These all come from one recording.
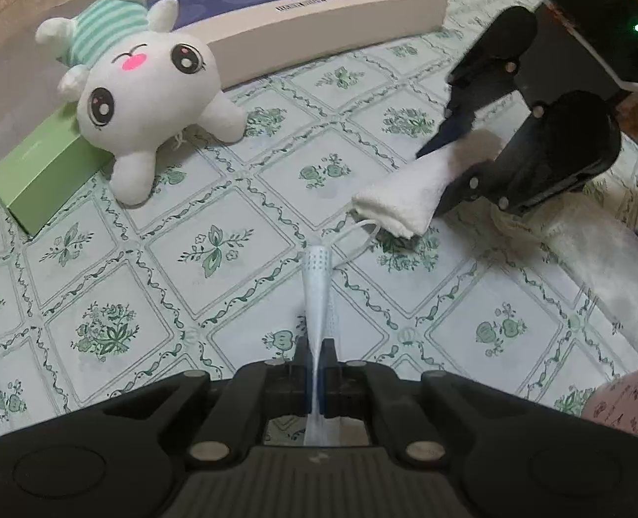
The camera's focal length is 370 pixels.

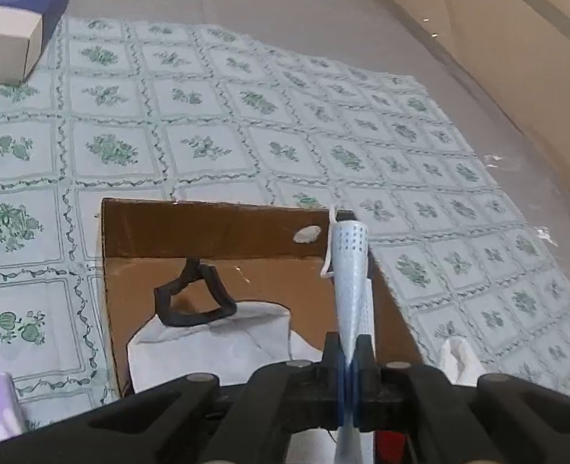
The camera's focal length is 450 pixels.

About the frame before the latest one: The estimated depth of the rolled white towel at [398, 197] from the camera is 231 mm.
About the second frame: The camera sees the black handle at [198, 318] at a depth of 283 mm.
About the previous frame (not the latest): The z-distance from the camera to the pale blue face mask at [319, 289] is 160 mm.
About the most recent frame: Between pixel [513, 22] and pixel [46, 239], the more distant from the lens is pixel [513, 22].
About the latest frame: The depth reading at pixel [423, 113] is 816 mm.
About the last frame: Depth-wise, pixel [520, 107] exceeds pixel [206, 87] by 539 mm.
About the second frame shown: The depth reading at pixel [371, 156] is 611 mm.
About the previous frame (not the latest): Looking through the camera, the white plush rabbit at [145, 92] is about 221 mm away.
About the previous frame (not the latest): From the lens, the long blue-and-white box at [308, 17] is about 313 mm away.
